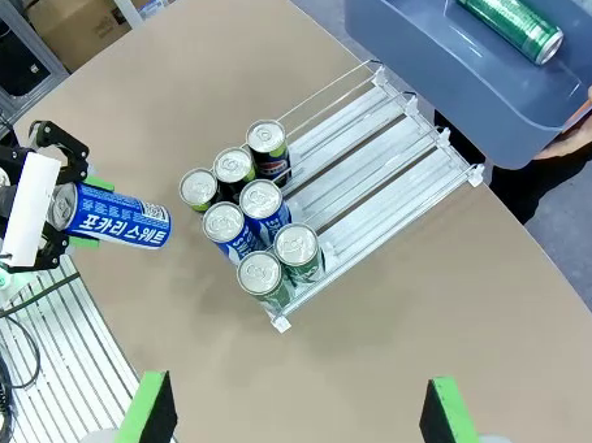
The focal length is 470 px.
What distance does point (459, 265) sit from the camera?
647mm

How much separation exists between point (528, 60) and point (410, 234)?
299 millimetres

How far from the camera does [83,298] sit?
84.3 cm

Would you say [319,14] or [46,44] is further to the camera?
[319,14]

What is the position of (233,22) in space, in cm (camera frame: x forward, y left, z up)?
(85.5, 12.0, 38.9)

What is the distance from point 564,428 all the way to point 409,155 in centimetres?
47.4

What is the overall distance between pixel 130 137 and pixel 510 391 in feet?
2.438

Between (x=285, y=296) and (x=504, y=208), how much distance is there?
0.356 m

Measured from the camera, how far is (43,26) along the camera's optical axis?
171.2 cm

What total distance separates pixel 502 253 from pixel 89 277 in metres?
0.650

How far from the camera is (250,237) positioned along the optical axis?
1.938ft

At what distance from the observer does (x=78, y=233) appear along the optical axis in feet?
1.379

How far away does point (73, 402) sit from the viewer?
0.783 metres

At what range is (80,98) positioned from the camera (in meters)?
0.847

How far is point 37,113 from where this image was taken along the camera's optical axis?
2.805ft

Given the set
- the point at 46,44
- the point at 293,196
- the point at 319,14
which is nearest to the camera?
the point at 293,196

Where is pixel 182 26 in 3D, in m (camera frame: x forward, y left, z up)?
(0.870, 0.224, 0.394)

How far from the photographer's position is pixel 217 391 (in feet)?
2.072

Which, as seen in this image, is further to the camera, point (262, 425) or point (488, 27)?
point (262, 425)

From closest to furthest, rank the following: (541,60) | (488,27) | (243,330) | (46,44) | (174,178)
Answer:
(541,60) → (488,27) → (243,330) → (174,178) → (46,44)

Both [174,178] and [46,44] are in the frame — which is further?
[46,44]

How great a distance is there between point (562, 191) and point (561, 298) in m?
1.169

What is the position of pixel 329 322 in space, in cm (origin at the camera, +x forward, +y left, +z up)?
(64.6, -4.8, -14.2)
